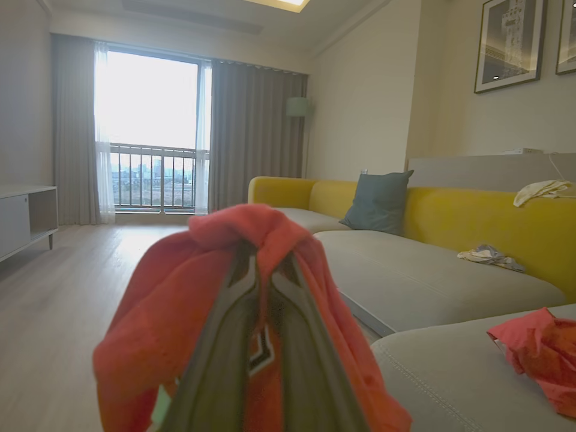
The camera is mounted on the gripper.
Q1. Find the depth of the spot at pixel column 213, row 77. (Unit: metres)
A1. 3.40

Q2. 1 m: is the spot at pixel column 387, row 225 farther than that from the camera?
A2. yes

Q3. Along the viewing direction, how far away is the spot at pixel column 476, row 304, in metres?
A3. 0.92

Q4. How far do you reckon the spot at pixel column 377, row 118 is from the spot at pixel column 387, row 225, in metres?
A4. 1.26

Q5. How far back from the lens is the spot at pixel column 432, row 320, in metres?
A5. 0.99

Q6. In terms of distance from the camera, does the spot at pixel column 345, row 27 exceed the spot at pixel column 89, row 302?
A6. yes

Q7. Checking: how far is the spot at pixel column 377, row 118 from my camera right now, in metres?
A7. 2.66

